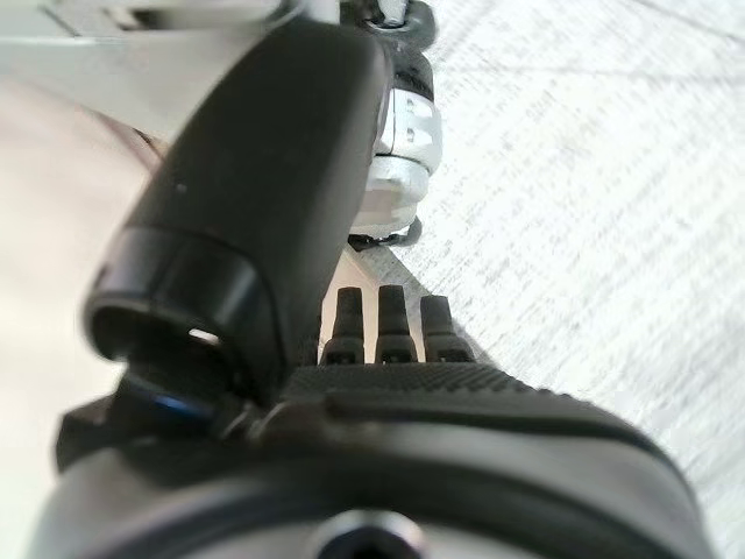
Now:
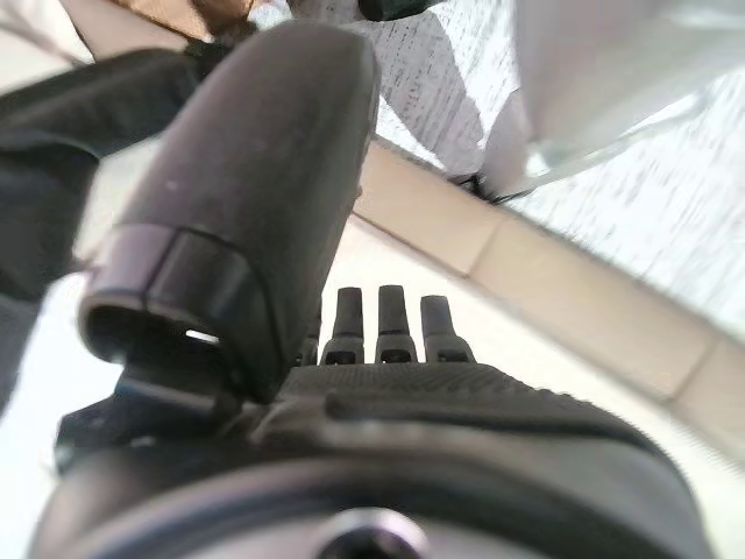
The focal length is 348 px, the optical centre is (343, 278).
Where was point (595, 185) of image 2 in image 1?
[466, 257]
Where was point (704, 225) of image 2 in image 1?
[548, 321]
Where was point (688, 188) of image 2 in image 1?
[542, 283]
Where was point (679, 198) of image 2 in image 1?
[532, 290]
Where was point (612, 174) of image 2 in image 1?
[483, 251]
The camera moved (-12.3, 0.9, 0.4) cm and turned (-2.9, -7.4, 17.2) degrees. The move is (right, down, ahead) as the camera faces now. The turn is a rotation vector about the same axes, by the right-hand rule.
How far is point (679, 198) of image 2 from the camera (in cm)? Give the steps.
Same point in image 1: (532, 290)
Lens distortion: small
Corrected for the turn = (532, 290) rotated by (2.9, 7.4, -17.2) degrees = (587, 204)
Disparity in x = 587 − 679 = -92 px
Pixels from centre = 587 − 343 = 244 px
Depth = (focal length × move right − pixels from centre × move ahead) / disparity = (348 × (-12.3) − 244 × 0.4) / (-92) = (-4280.4 − 97.6) / (-92) = -4378 / (-92) = 47.6 cm
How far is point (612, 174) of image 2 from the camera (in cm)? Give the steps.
Same point in image 1: (483, 251)
Lens distortion: small
Corrected for the turn = (483, 251) rotated by (2.9, 7.4, -17.2) degrees = (521, 181)
Disparity in x = 521 − 612 = -91 px
Pixels from centre = 521 − 343 = 178 px
Depth = (focal length × move right − pixels from centre × move ahead) / disparity = (348 × (-12.3) − 178 × 0.4) / (-91) = (-4280.4 − 71.2) / (-91) = -4351.6 / (-91) = 47.8 cm
